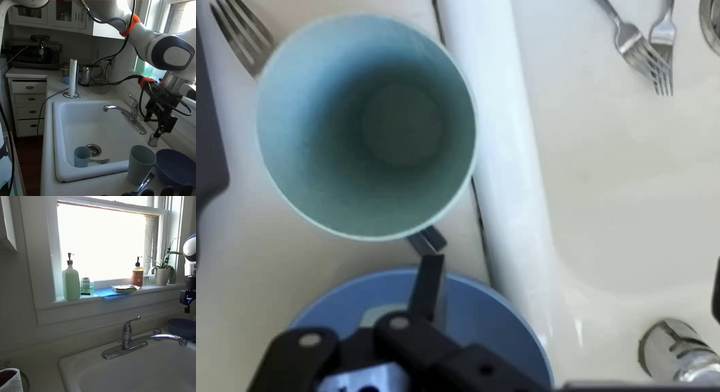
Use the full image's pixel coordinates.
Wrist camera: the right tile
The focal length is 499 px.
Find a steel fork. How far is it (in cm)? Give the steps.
Pixel: (255, 55)
Opposite edges: (228, 42), (259, 18)
Apparent size = sqrt((259 - 228)^2 + (42 - 18)^2) = 39 px
Physical size ≈ 2.3 cm
Depth = focal length * physical size / apparent size = 499 * 2.3 / 39 = 29.4 cm
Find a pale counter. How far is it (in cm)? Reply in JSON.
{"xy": [244, 292], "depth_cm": 33.5}
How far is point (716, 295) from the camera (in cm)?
16.1
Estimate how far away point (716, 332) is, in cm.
35.2
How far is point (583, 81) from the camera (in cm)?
49.9
